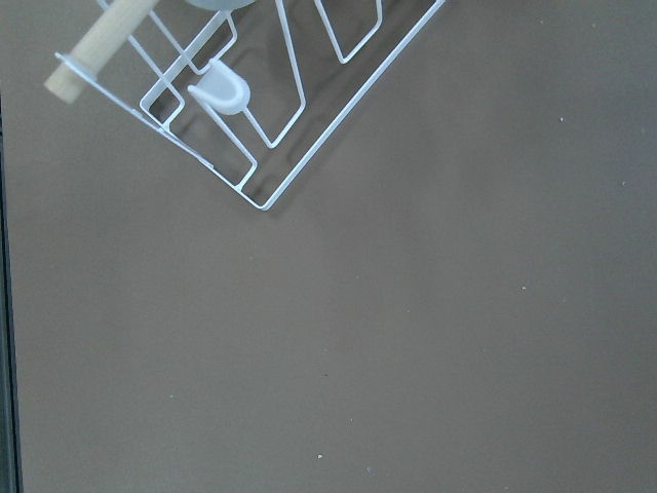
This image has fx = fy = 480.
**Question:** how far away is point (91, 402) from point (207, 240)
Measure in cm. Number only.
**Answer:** 15.6

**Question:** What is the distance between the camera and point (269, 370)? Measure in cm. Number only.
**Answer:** 36.5

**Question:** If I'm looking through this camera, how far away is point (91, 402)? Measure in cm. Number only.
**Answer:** 37.4

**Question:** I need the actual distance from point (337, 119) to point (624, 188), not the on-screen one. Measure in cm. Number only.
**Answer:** 22.0

